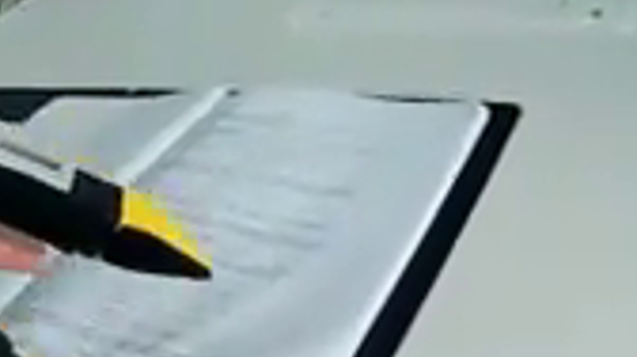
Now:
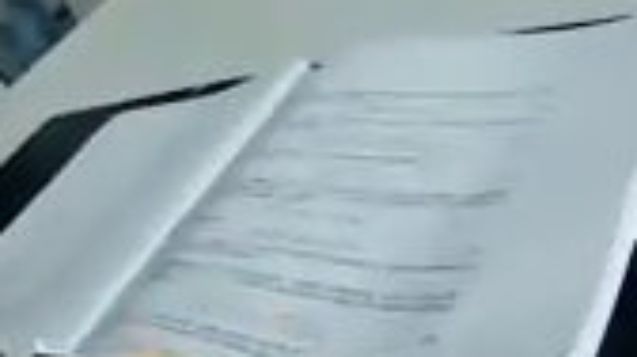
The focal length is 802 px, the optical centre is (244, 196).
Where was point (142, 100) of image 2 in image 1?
[81, 90]
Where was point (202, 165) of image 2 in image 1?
[145, 146]
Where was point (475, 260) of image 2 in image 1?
[333, 225]
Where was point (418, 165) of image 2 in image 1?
[300, 168]
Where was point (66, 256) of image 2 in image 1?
hidden
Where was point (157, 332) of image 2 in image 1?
hidden
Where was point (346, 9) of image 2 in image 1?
[250, 53]
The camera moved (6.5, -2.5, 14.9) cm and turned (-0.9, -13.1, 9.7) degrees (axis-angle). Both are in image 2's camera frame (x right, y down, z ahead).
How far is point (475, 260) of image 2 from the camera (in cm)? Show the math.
In image 1: (333, 225)
Lens distortion: too large to triangulate
Depth ≈ 21.7 cm
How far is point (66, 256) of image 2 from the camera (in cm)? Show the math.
In image 1: hidden, so can't triangulate
Depth ≈ 37.0 cm
